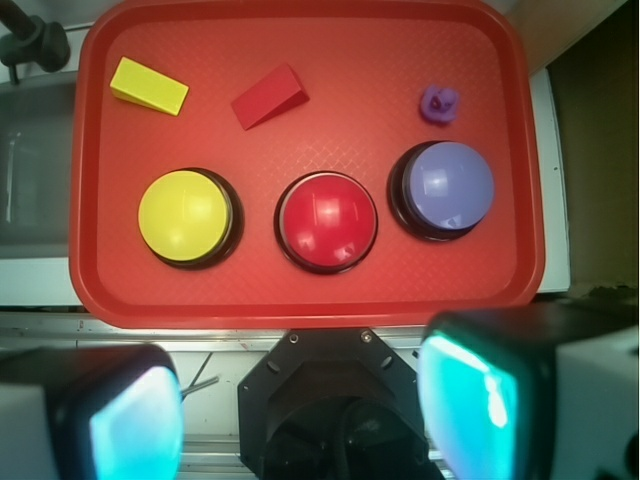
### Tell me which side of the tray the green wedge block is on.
There's no green wedge block; the wedge-shaped blocks on the tray are yellow and red.

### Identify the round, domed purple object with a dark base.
It looks like a large push button.

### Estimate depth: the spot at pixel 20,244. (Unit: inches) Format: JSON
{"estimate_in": 11.9}

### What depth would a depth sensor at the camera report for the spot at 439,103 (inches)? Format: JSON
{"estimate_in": 11.0}

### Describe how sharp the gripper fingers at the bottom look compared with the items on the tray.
The gripper fingers look blurry, while the items on the tray are fairly sharp.

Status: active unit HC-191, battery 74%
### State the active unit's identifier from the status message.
HC-191

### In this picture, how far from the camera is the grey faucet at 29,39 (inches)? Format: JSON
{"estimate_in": 10.6}

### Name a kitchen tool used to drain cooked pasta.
A colander

